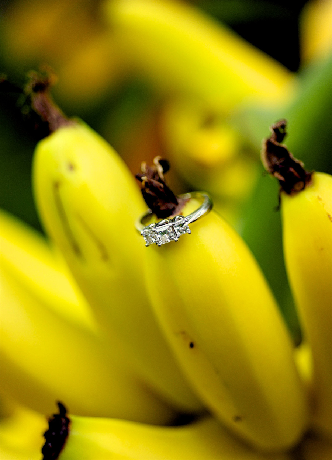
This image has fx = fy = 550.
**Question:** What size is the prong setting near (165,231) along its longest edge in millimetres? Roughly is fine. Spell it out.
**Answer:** twelve millimetres

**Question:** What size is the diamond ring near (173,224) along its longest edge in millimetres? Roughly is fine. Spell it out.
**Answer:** twenty millimetres

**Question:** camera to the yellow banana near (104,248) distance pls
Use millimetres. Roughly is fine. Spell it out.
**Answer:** one hundred seventy-three millimetres

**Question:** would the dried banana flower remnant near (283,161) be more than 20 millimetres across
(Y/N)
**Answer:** N

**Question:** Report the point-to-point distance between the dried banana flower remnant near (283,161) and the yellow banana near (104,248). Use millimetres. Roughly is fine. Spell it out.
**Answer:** sixty-three millimetres

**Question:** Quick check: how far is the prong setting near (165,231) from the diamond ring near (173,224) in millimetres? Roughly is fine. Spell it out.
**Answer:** three millimetres

